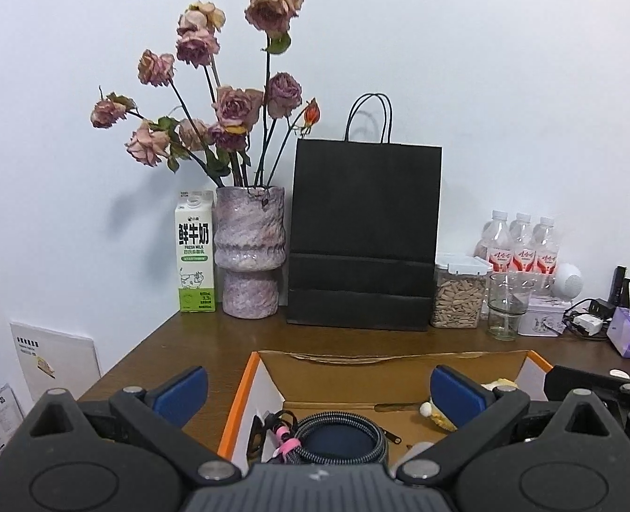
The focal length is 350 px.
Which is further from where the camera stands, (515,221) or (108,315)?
(108,315)

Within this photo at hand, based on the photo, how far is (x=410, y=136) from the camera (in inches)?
26.46

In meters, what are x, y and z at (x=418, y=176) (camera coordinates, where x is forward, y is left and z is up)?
(0.576, -0.178, 0.138)

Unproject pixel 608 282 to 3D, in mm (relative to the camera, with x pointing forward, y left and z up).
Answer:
(675, -769, -51)

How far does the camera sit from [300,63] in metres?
0.660

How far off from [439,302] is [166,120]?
0.592m

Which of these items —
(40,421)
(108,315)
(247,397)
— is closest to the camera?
(40,421)

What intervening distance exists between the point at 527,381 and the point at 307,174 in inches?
18.64

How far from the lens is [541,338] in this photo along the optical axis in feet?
1.866

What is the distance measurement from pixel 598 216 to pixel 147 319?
3.814 ft

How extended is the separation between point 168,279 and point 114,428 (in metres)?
0.753

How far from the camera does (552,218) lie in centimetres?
66.8

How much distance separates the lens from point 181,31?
0.443 meters

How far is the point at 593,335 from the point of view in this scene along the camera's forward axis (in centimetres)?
56.5

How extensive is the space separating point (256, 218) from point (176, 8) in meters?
0.591

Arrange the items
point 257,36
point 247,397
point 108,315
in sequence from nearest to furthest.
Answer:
point 247,397
point 257,36
point 108,315

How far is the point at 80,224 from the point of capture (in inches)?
30.39

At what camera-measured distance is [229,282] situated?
2.133 ft

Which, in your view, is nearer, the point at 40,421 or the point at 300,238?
the point at 40,421

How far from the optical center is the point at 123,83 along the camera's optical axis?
693mm

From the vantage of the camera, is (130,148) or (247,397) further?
(130,148)

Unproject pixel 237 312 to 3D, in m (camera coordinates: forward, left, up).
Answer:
(0.654, 0.149, -0.106)

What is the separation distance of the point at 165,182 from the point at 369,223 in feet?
1.526
